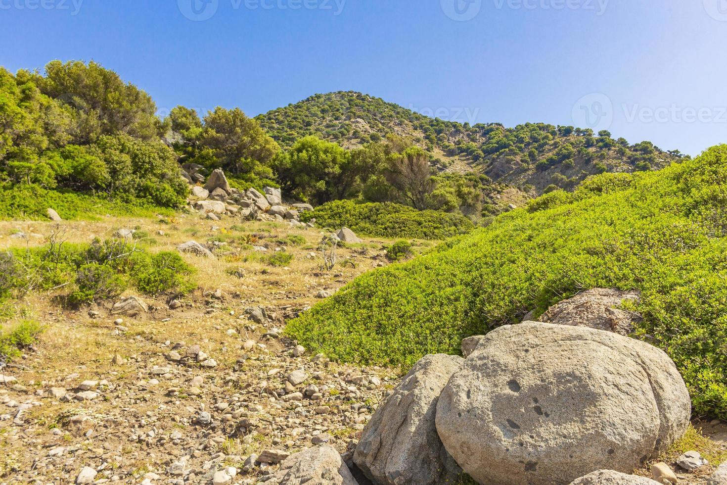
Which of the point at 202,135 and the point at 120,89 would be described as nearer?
the point at 120,89

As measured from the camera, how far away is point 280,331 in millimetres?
7801

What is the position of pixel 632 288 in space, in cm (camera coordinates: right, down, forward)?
(373, 64, 485)

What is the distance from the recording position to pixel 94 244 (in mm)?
9453

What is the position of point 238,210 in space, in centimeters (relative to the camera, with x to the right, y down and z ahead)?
(-969, -247, 2712)

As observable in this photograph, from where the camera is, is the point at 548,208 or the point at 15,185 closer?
the point at 548,208

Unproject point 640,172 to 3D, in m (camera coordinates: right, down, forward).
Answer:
(8.58, -2.17, 10.84)

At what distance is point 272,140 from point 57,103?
19.7m

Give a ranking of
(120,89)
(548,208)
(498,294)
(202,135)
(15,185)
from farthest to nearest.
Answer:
(202,135)
(120,89)
(15,185)
(548,208)
(498,294)

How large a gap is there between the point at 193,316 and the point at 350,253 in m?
10.3

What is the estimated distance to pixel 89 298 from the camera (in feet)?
25.1

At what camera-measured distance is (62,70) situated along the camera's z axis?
25266mm

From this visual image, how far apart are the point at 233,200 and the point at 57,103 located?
12.6 metres

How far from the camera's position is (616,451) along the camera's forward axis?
2.47 m

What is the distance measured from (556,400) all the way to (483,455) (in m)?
0.71

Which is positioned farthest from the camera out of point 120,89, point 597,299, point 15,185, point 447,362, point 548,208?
point 120,89

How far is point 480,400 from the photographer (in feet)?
9.61

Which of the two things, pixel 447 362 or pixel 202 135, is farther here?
pixel 202 135

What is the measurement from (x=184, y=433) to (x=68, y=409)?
161cm

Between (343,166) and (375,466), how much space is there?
125ft

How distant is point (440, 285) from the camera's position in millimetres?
7582

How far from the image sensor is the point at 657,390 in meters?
2.84

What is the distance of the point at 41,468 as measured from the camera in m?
3.58
